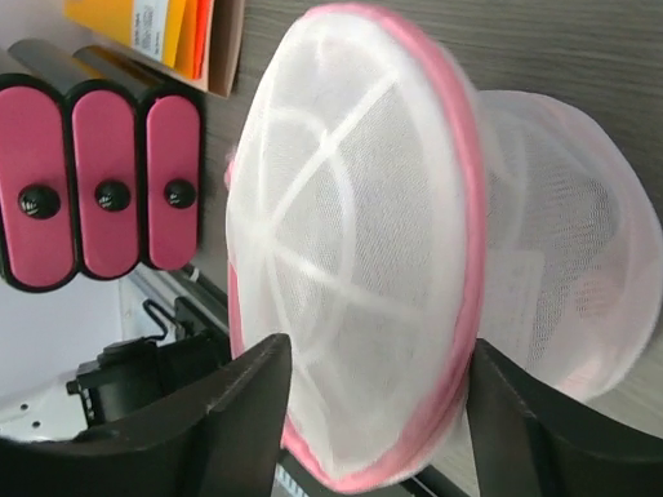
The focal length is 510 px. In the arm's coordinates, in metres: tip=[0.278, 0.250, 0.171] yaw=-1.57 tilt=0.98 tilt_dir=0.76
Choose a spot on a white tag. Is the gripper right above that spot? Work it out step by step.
White tag: at (151, 1)
Where the gripper would land: (374, 345)
Error right in the picture: about -0.373 m
Error up in the picture: about 0.187 m
Picture right, in the arm's axes = (cos(yaw), sin(yaw)) = (cos(-1.57), sin(-1.57)) = (0.001, -1.000)
Picture up, in the arm's axes = (-sin(yaw), cos(yaw)) = (1.000, 0.001)
Move = error right * picture right + error up * picture up = -0.373 * (0.001, -1.000) + 0.187 * (1.000, 0.001) = (0.187, 0.373) m
Target = tip + move = (0.278, 0.250) + (0.187, 0.373) = (0.465, 0.623) m
Distance to move = sqrt(0.187^2 + 0.373^2) = 0.417 m
Lined up (within 0.02 m)? 0.417 >= 0.02, so no
